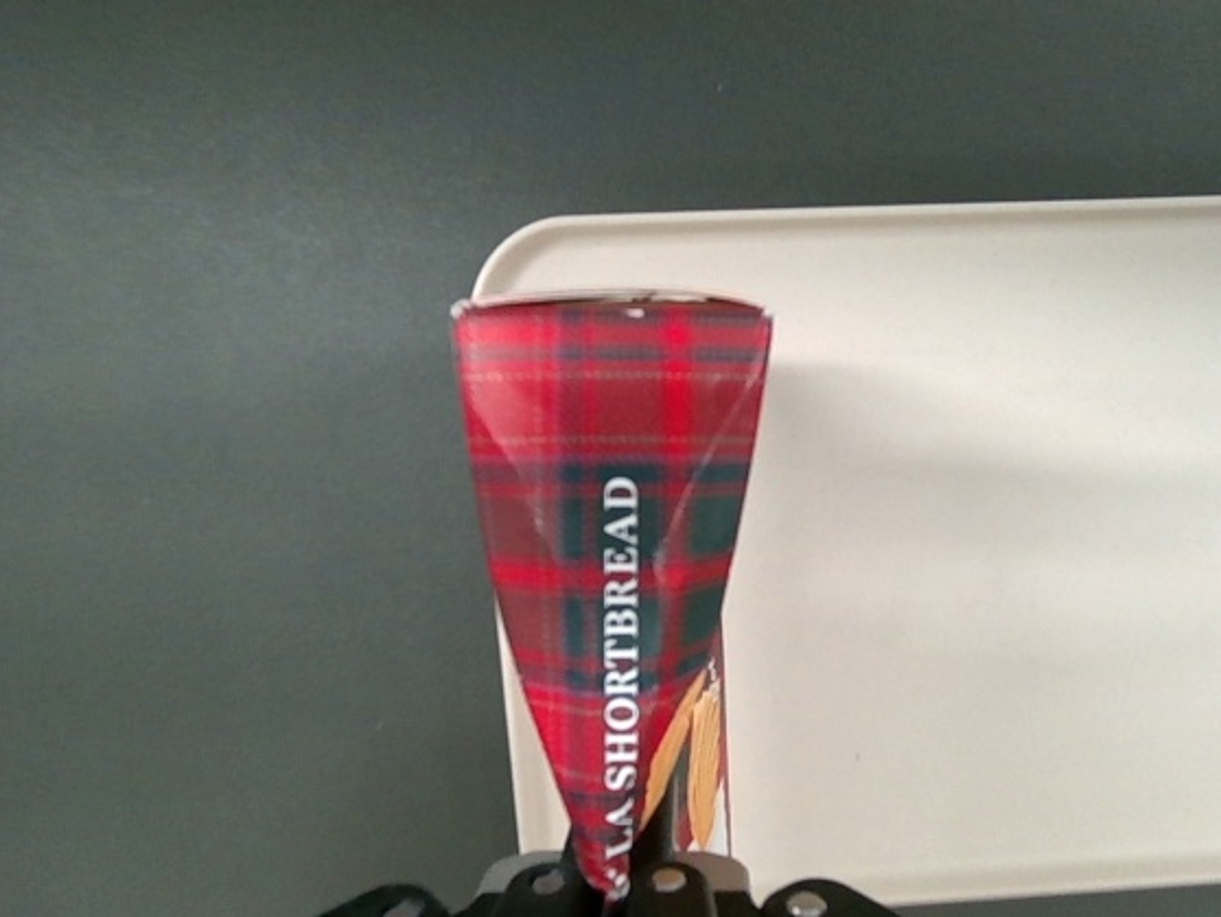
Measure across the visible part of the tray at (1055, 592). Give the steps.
Real size ≈ 27.0 cm
Opposite edges: (926, 206), (947, 897)
Apparent size = √((947 − 926)² + (897 − 206)²) = 691 px
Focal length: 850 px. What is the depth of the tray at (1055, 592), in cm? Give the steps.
Depth = focal length × real size ÷ apparent size = 850 × 27.0 ÷ 691 = 33.2 cm
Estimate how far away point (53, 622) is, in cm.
31.4
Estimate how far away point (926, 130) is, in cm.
28.9
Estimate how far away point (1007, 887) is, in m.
0.350
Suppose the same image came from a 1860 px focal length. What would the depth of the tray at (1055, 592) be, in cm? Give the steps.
Depth = focal length × real size ÷ apparent size = 1860 × 27.0 ÷ 691 = 72.7 cm
